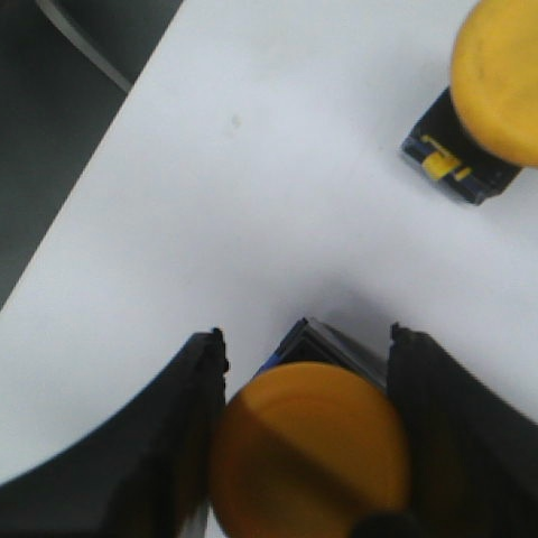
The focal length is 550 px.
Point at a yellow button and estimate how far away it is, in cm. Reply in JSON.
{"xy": [308, 453], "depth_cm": 9.4}
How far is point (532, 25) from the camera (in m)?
0.102
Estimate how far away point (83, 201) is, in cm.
18.6
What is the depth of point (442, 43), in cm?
17.9
